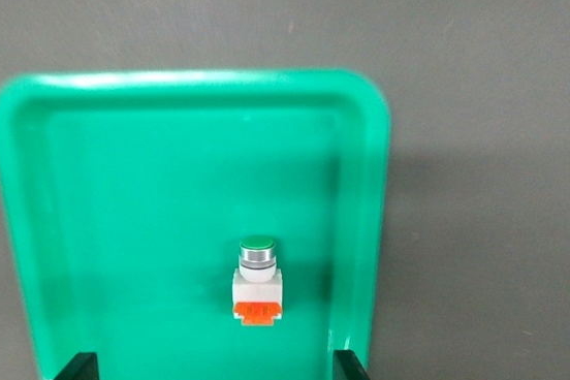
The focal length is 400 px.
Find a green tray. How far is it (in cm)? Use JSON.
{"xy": [137, 176], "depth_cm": 29.5}
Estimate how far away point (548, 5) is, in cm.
25.0
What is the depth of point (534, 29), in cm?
25.4
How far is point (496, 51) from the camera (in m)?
0.259
